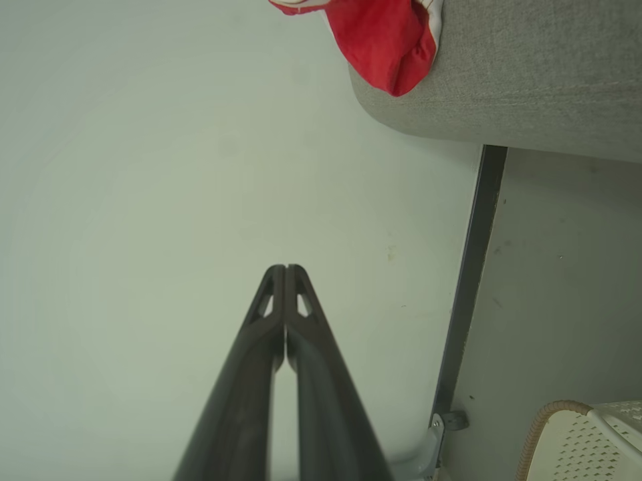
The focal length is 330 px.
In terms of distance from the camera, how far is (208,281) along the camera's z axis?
0.586m

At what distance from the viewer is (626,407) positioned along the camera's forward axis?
34.6 cm

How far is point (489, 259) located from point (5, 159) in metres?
0.846

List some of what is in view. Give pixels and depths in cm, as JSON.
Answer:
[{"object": "seat", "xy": [573, 81], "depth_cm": 15.6}]

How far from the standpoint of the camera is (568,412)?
1.299 ft

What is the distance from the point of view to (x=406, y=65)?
238 mm

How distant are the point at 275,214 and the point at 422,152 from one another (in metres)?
0.276

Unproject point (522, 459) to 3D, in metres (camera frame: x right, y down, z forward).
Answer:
(0.271, 0.293, 0.426)

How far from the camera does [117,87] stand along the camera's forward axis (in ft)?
1.486

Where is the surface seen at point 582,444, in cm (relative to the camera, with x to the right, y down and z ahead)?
(33.9, 26.4, 41.2)

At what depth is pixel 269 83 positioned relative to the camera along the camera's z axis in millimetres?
496

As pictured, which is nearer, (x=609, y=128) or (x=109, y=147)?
(x=609, y=128)

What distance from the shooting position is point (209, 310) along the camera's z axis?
0.607 m

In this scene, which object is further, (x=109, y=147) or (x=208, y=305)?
(x=208, y=305)

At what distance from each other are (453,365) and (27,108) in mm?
945

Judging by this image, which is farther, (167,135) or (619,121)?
(167,135)

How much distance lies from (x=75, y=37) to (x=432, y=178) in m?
0.577

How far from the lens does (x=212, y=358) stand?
2.113ft
